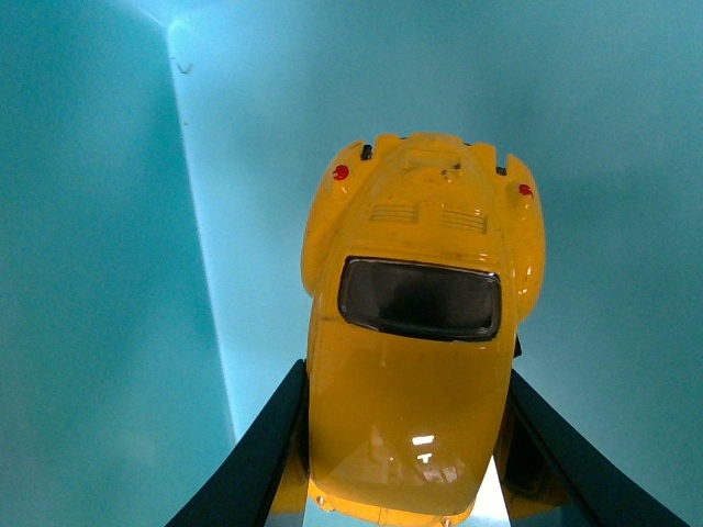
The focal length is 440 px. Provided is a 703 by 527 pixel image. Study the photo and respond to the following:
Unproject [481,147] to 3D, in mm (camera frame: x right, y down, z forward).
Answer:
(26, -24, 88)

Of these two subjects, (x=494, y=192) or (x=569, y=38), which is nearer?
(x=494, y=192)

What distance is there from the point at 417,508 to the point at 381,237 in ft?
0.16

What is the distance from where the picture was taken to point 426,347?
0.07 m

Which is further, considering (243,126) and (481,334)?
(243,126)

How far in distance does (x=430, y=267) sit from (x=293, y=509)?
0.05 meters

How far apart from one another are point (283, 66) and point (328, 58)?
0.02 meters

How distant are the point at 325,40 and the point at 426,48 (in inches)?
1.58

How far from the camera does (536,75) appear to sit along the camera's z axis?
155 millimetres

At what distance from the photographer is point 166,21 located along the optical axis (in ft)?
0.59

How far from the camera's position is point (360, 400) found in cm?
7.4

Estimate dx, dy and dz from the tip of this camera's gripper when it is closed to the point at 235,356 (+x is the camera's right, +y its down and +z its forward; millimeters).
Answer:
(-62, 18, 98)

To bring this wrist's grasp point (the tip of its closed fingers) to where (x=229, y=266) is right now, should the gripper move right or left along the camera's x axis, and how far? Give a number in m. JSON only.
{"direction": "left", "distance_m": 0.063}

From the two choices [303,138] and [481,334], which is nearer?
[481,334]

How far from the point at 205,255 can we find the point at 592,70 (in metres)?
0.17

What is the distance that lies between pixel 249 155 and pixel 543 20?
12.2 cm

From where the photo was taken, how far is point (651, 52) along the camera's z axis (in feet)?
0.48

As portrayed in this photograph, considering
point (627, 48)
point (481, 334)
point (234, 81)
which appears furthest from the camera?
point (234, 81)

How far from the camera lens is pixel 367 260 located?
73 mm

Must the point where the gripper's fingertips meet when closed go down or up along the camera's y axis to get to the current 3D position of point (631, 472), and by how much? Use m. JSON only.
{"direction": "down", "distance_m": 0.055}

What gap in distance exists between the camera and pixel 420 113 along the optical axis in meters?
0.17

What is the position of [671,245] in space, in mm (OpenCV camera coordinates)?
(111, -9, 151)

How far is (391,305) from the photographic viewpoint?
0.237ft

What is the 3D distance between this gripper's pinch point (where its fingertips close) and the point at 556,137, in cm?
10.8

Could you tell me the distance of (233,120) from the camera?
18.7 centimetres

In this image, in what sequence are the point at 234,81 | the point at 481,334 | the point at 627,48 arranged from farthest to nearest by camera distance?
the point at 234,81 → the point at 627,48 → the point at 481,334

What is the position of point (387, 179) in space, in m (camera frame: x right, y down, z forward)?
(0.006, -0.016, 0.078)
